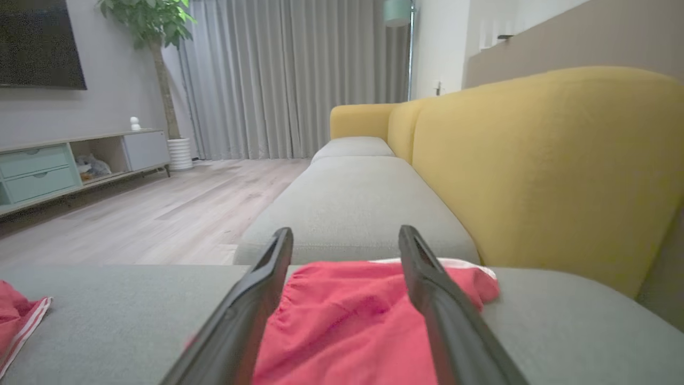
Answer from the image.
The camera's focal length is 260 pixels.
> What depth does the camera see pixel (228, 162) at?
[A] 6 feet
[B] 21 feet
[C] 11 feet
C
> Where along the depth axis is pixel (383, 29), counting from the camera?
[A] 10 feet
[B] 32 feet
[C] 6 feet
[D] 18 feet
A
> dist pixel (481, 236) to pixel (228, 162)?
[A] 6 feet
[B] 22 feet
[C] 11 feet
C
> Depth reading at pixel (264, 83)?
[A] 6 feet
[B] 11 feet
B
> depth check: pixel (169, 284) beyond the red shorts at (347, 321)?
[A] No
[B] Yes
B
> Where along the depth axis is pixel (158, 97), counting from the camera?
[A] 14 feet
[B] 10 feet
B
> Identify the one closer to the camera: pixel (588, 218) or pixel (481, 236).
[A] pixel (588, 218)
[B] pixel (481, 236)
A
